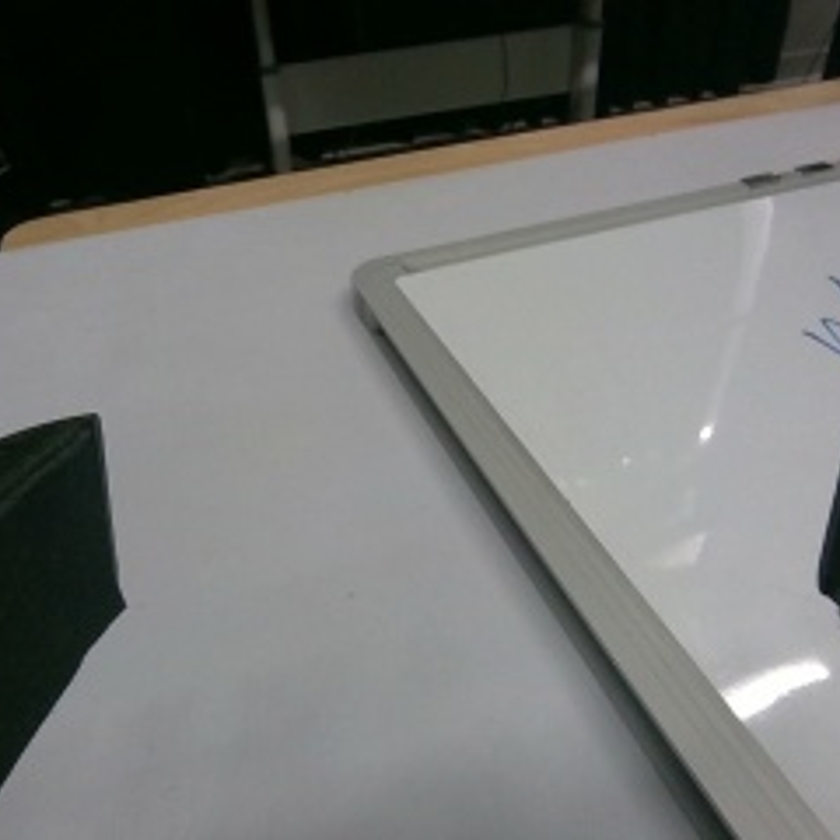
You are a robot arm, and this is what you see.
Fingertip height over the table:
8.8 cm
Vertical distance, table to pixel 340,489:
0.0 cm
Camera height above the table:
16.4 cm
